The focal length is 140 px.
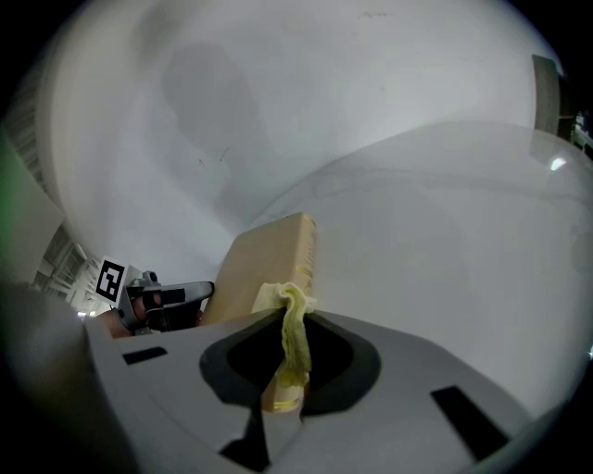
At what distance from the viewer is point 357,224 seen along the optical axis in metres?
0.19

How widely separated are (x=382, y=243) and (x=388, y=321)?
0.09m

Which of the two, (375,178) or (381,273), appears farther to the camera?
(375,178)

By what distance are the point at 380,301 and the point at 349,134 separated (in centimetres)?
37.3

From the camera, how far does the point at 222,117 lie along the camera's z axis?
26.1 centimetres

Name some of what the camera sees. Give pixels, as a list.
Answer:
- pale yellow cloth (283, 299)

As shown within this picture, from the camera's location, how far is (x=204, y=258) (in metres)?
0.69

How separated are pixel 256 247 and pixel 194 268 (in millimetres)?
849

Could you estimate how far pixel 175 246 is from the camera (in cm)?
63.0

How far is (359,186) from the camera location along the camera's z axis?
0.766ft

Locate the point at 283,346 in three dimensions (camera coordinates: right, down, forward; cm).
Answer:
(-0.9, 8.2, 8.9)

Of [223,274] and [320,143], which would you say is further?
[320,143]

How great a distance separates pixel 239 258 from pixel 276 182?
0.887 feet

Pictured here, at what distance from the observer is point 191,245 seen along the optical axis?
618 millimetres

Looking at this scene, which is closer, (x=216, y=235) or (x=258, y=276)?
(x=258, y=276)

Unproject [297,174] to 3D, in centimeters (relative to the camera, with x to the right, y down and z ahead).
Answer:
(0.8, -18.2, 37.7)

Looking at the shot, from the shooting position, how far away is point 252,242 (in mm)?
225

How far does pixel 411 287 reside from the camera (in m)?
0.11
